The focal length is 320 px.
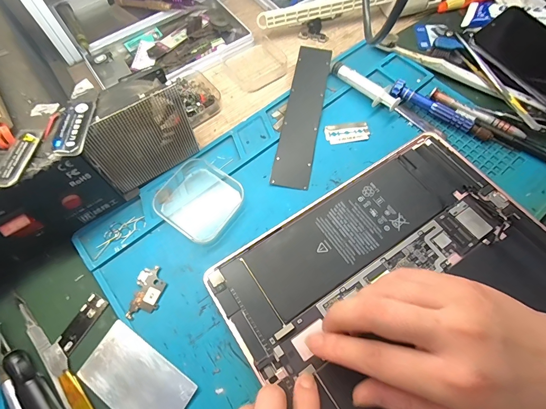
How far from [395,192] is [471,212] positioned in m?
0.062

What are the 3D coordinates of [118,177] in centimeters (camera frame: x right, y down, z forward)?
(-13.0, -2.2, 26.5)

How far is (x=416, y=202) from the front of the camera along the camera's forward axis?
0.890 feet

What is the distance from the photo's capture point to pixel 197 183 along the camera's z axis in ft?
0.944

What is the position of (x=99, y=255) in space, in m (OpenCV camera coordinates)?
(-0.145, 0.043, 0.264)

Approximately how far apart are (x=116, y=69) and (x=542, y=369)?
0.444m

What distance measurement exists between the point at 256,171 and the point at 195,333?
0.147 metres

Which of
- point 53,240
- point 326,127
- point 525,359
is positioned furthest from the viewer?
point 326,127

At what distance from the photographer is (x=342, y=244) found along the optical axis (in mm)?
259

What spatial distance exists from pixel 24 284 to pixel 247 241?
186 mm

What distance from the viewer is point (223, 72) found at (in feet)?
1.170

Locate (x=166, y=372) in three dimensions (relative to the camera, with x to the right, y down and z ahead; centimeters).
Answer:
(-7.5, 11.9, 22.2)

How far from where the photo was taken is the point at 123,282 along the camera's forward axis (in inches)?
10.00

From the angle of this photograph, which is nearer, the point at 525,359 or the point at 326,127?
the point at 525,359

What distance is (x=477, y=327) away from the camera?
0.166 m

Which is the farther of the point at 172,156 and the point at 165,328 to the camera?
the point at 172,156

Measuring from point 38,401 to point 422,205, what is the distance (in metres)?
0.320

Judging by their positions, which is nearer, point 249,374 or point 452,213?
point 249,374

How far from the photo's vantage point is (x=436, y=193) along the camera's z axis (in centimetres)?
27.5

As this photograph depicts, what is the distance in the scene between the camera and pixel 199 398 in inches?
8.60

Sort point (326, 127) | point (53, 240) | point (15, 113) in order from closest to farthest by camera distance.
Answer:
point (15, 113), point (53, 240), point (326, 127)

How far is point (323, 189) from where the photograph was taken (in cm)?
28.6

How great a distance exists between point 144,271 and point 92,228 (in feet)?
0.215
